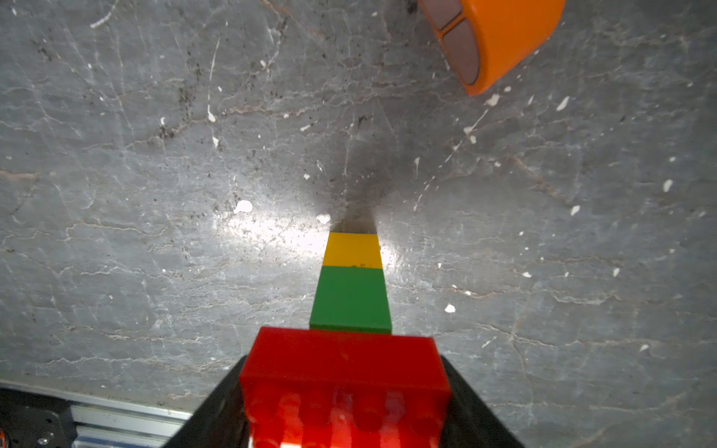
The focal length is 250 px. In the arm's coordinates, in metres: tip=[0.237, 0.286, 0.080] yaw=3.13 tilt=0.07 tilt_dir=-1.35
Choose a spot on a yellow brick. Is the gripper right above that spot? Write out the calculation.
Yellow brick: at (352, 249)
Going straight down, the gripper lands at: (346, 367)
Error right in the picture ~ 0.002 m
Error up in the picture ~ 0.015 m
Picture right, in the arm's axes = (cos(yaw), sin(yaw)) = (cos(3.13), sin(3.13)) = (-1.000, 0.012)
Picture up, in the arm's axes = (-sin(yaw), cos(yaw)) = (-0.012, -1.000)
Move = error right * picture right + error up * picture up = 0.002 * (-1.000, 0.012) + 0.015 * (-0.012, -1.000) = (-0.002, -0.015) m
New position = tip + move = (0.237, 0.286) + (-0.002, -0.015) = (0.235, 0.271) m
Distance to move = sqrt((-0.002)**2 + (-0.015)**2) = 0.015 m
Lined up (within 0.02 m)? 0.015 < 0.02, so yes
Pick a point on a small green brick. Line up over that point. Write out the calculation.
Small green brick: at (352, 299)
Going straight down, the gripper lands at: (346, 367)
Error right in the picture ~ 0.002 m
Error up in the picture ~ 0.012 m
Picture right, in the arm's axes = (cos(yaw), sin(yaw)) = (cos(3.13), sin(3.13)) = (-1.000, 0.012)
Picture up, in the arm's axes = (-sin(yaw), cos(yaw)) = (-0.012, -1.000)
Move = error right * picture right + error up * picture up = 0.002 * (-1.000, 0.012) + 0.012 * (-0.012, -1.000) = (-0.002, -0.012) m
New position = tip + move = (0.237, 0.286) + (-0.002, -0.012) = (0.235, 0.274) m
Distance to move = sqrt((-0.002)**2 + (-0.012)**2) = 0.012 m
Lined up already (within 0.02 m)? 0.012 < 0.02, so yes
